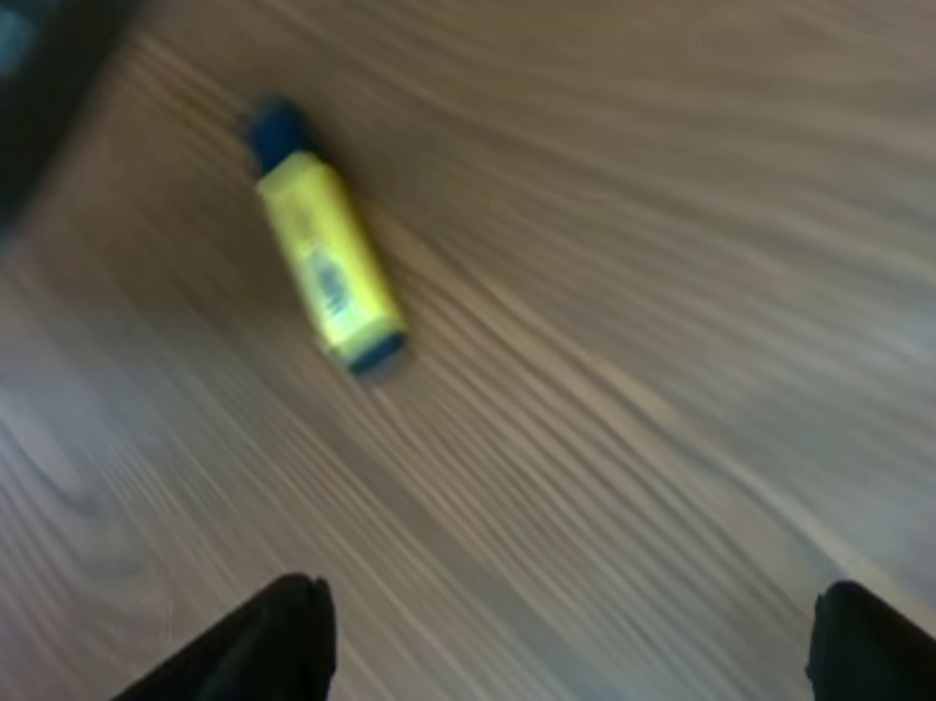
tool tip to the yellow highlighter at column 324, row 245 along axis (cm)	19.6
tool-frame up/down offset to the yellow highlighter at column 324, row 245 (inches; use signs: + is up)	-0.9
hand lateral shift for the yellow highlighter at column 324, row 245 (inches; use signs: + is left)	3.5
